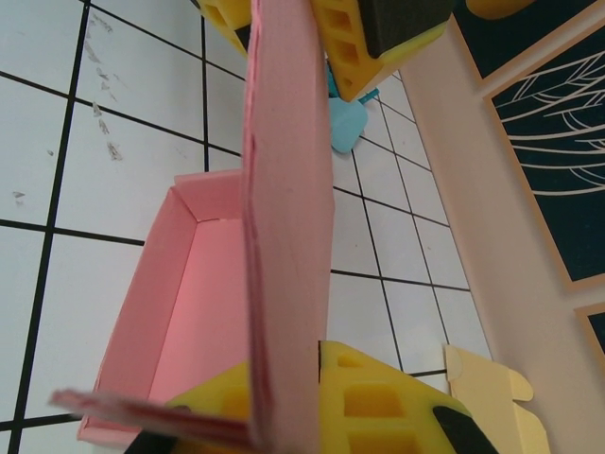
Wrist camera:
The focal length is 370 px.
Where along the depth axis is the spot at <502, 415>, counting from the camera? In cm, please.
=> Close to 43.5 cm.
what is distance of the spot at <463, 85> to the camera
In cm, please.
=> Maybe 63.3 cm.
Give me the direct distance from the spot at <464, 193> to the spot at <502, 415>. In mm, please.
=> ~322 mm
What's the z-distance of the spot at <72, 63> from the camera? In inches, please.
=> 10.3 in.
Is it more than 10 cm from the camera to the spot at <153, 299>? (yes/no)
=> Yes
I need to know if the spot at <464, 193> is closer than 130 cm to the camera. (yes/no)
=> Yes
